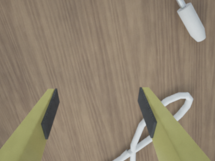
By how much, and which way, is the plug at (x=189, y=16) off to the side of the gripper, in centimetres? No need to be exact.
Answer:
Best guess: 7 centimetres right.
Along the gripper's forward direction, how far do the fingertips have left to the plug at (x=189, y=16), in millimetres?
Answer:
I'd say 25 millimetres.
